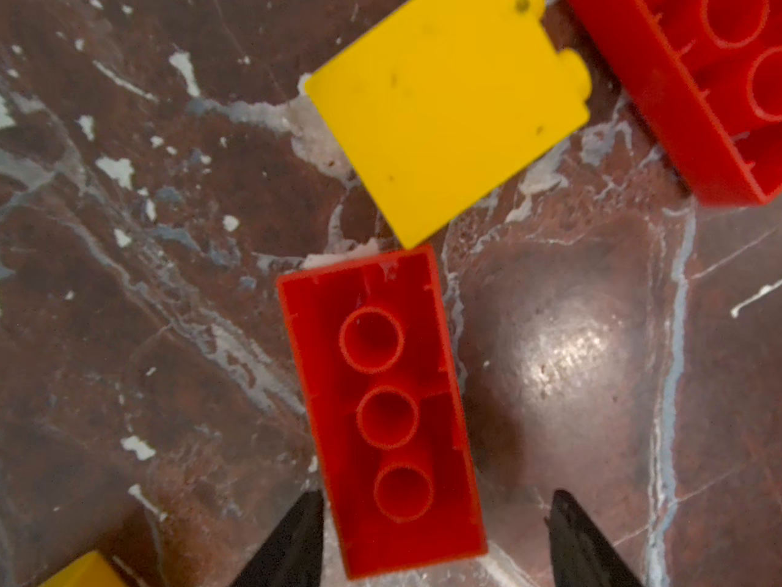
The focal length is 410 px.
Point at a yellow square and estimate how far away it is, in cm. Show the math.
Pixel: (451, 96)
Edges: (353, 165), (542, 28)
Size in the image = √((542 - 353)² + (165 - 28)²) = 233 px
Actual size ≈ 3.8 cm
Distance from the camera = focal length · actual size / size in the image = 410 · 3.8 / 233 = 6.7 cm
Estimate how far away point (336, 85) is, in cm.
6.9
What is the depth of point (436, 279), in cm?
7.9
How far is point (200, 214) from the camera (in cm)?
10.2
